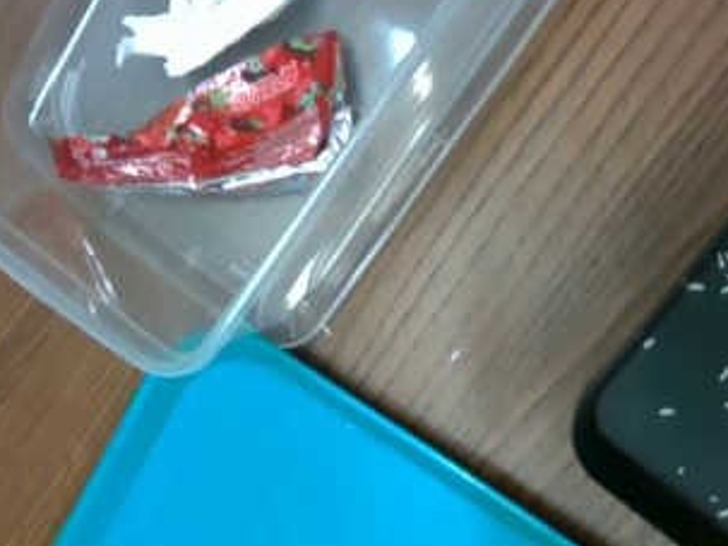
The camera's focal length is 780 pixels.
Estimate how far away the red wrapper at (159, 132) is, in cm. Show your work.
Real size: about 12.1 cm
Edges: (54, 151), (343, 99)
Size in pixels = sqrt((343 - 54)^2 + (151 - 99)^2) = 294 px
Depth = focal length * real size / size in pixels = 780 * 12.1 / 294 = 32.1 cm
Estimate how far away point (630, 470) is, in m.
0.326
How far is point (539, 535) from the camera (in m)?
0.331
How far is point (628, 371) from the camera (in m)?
0.322
